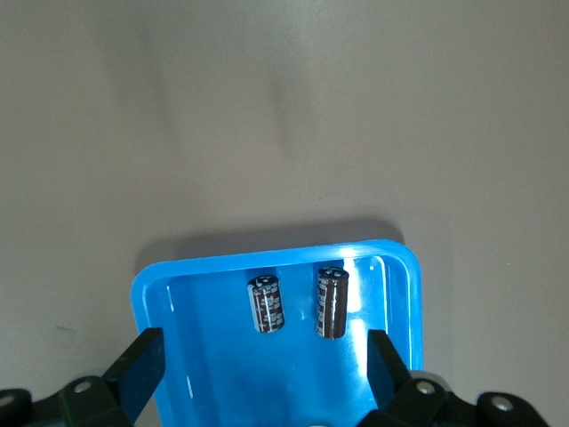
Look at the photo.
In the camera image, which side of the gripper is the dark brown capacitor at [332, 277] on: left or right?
right

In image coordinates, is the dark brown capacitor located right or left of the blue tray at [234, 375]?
right

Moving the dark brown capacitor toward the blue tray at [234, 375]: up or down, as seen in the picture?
down

